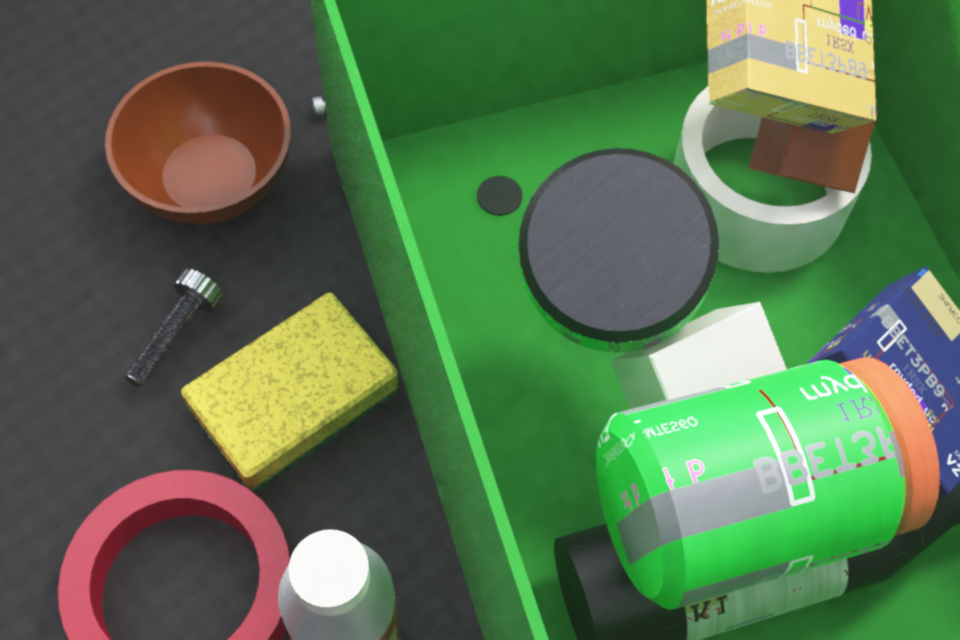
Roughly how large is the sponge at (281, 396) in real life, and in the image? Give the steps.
Real span ≈ 9.1 cm
Edge pixels: (214, 443), (368, 336)
Apparent span = √((368 - 214)² + (443 - 336)²) = 188 px
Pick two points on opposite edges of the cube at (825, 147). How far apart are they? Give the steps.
Real span ≈ 5.4 cm
Edge pixels: (758, 132), (864, 157)
Apparent span = √((864 - 758)² + (157 - 132)²) = 109 px
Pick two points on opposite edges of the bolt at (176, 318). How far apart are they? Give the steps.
Real span ≈ 6.4 cm
Edge pixels: (130, 381), (207, 278)
Apparent span = √((207 - 130)² + (381 - 278)²) = 129 px
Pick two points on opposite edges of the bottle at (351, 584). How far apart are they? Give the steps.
Real span ≈ 4.5 cm
Edge pixels: (280, 584), (392, 584)
Apparent span = 392 - 280 = 112 px
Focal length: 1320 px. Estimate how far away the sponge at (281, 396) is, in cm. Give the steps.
Depth = focal length × real span / apparent span = 1320 × 9.1 / 188 = 63.9 cm
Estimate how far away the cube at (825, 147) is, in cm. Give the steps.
Depth = focal length × real span / apparent span = 1320 × 5.4 / 109 = 65.4 cm
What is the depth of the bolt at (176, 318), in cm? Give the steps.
Depth = focal length × real span / apparent span = 1320 × 6.4 / 129 = 65.5 cm
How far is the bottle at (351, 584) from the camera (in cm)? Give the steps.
Depth = focal length × real span / apparent span = 1320 × 4.5 / 112 = 53.0 cm
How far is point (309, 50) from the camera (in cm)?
76.5
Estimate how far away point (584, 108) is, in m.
0.745
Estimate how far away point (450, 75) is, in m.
0.701
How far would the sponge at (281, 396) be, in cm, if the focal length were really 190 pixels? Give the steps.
Depth = focal length × real span / apparent span = 190 × 9.1 / 188 = 9.2 cm
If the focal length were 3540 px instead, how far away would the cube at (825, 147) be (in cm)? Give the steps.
Depth = focal length × real span / apparent span = 3540 × 5.4 / 109 = 175.4 cm
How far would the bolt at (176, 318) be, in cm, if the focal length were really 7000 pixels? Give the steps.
Depth = focal length × real span / apparent span = 7000 × 6.4 / 129 = 347.3 cm
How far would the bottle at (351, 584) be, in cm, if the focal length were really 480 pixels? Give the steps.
Depth = focal length × real span / apparent span = 480 × 4.5 / 112 = 19.3 cm
